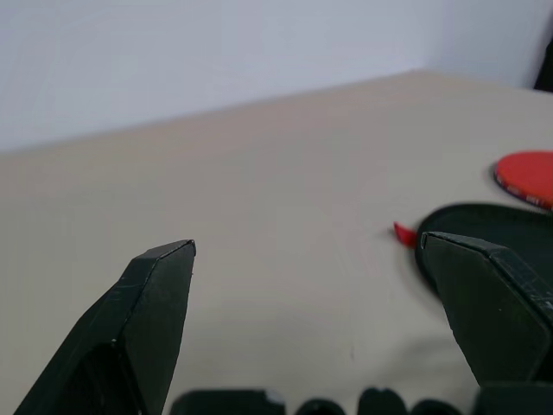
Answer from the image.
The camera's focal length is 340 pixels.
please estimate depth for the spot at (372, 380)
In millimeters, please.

From the look of it, the spot at (372, 380) is 200mm from the camera.

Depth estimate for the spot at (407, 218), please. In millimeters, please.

The spot at (407, 218) lies at roughly 326mm from the camera.

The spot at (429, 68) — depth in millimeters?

Measured from the camera, the spot at (429, 68) is 861mm away.

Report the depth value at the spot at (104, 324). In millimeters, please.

The spot at (104, 324) is at a depth of 62mm.

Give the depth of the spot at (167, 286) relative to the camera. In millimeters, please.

Measured from the camera, the spot at (167, 286) is 80mm away.

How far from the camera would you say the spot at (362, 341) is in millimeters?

The spot at (362, 341) has a depth from the camera of 221mm.

